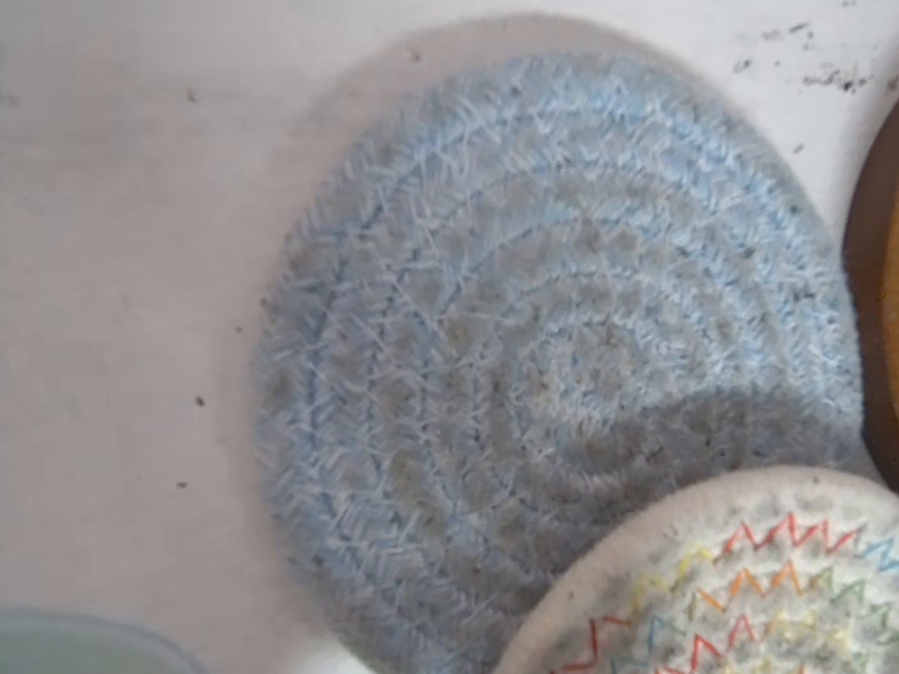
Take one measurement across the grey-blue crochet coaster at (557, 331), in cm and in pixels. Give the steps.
Actual size: about 10.4 cm
Edge pixels: (271, 506), (796, 182)
Apparent size = sqrt((796 - 271)^2 + (506 - 182)^2) = 617 px
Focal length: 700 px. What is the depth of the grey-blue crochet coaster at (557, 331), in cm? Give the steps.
Distance from the camera = focal length * actual size / apparent size = 700 * 10.4 / 617 = 11.8 cm
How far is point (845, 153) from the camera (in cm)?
13.6
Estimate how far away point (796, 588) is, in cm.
12.0
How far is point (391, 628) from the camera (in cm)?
10.5
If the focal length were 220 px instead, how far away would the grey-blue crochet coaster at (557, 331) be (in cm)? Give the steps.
Distance from the camera = focal length * actual size / apparent size = 220 * 10.4 / 617 = 3.7 cm
